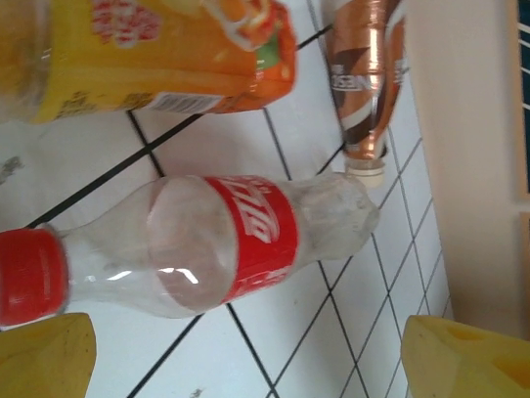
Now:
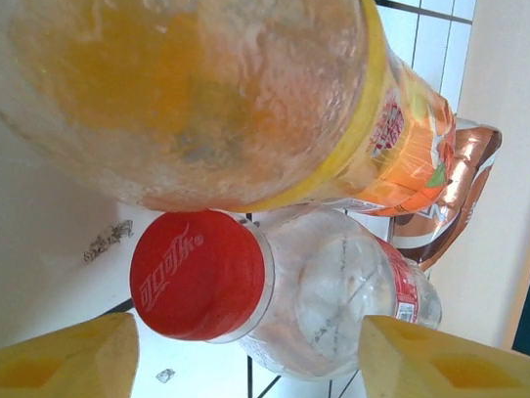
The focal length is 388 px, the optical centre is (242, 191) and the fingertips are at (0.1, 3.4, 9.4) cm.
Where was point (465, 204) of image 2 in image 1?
[388, 66]
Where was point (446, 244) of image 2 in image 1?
[386, 110]
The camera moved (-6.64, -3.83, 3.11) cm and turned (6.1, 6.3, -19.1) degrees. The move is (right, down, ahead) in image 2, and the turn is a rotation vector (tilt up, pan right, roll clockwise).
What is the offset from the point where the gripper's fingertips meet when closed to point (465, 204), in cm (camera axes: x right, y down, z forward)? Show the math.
Same point in image 1: (388, 66)
Lens distortion: small
Without the rotation = (388, 66) rotated by (-6.1, -6.3, 19.1) degrees = (363, 157)
Shift in x = 363 - 465 = -102 px
Pixels from centre = 363 - 242 = 121 px
Depth = (focal length * move right - pixels from centre * move ahead) / shift = (388 * (-6.64) - 121 * 3.11) / (-102) = (-2576.32 - 376.31) / (-102) = -2952.63 / (-102) = 28.9 cm
Right of the camera: about 16.8 cm
Down from the camera: about 1.0 cm
From the fingertips = (right, down, depth) - fingertips = (16.8, 1.0, 28.9) - (0.1, 3.4, 9.4) = (16.7, -2.4, 19.5) cm
Between the fingers? no
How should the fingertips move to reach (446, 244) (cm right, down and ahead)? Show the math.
Same point in image 1: (386, 110)
Lens distortion: small
Without the rotation = (386, 110) rotated by (-6.1, -6.3, 19.1) degrees = (350, 196)
Shift in x = 350 - 446 = -96 px
Pixels from centre = 350 - 242 = 108 px
Depth = (focal length * move right - pixels from centre * move ahead) / shift = (388 * (-6.64) - 108 * 3.11) / (-96) = (-2576.32 - 335.88) / (-96) = -2912.2 / (-96) = 30.3 cm
Right of the camera = (x - centre x) * depth / focal length = (446 - 242) * 30.3 / 388 = 15.9 cm
Down from the camera = (y - centre y) * depth / focal length = (244 - 191) * 30.3 / 388 = 4.1 cm
From the fingertips = (right, down, depth) - fingertips = (15.9, 4.1, 30.3) - (0.1, 3.4, 9.4) = (15.8, 0.7, 20.9) cm
Between the fingers? no
